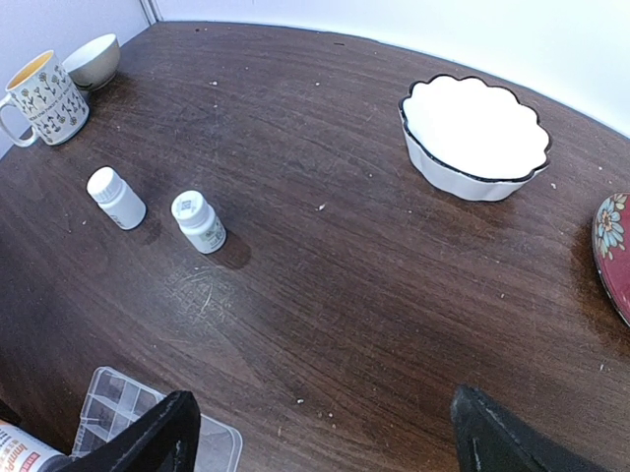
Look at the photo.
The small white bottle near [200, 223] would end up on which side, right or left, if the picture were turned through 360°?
left
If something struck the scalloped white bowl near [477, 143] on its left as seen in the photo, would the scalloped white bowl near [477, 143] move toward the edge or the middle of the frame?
the edge
